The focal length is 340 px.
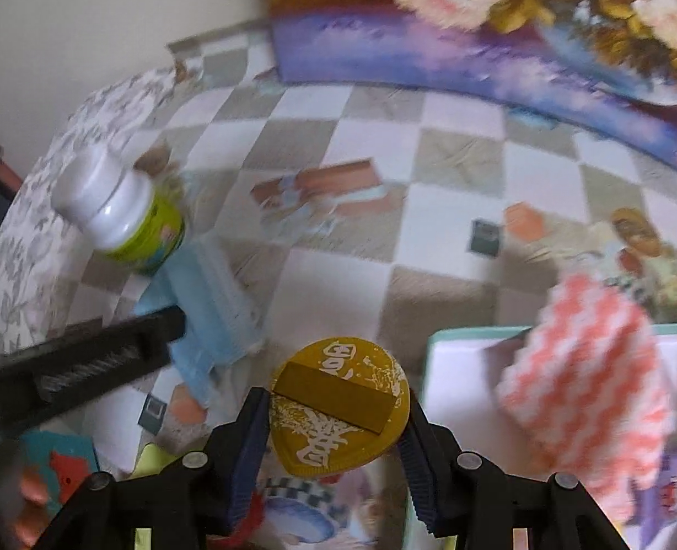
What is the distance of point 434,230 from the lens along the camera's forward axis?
0.207 m

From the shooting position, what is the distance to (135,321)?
0.099 m

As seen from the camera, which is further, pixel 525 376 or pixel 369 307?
pixel 369 307

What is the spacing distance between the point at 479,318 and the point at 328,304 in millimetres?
89

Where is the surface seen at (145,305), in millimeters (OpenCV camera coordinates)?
(-129, 18, 200)

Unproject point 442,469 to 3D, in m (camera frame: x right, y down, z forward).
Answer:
(0.027, 0.048, 0.072)

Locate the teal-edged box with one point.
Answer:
(431, 359)

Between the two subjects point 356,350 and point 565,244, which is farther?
point 565,244

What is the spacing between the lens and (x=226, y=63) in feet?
1.088

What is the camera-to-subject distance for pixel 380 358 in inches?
4.41

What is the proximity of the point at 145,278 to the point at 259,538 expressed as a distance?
0.202 metres

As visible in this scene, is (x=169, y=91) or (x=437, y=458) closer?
(x=437, y=458)

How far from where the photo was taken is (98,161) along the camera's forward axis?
0.145m

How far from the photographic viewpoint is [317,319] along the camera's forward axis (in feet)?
0.643

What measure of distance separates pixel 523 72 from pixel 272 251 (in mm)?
254

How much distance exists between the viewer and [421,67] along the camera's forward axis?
0.249 m

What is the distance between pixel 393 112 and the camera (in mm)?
258

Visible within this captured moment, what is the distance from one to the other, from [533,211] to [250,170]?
0.700ft
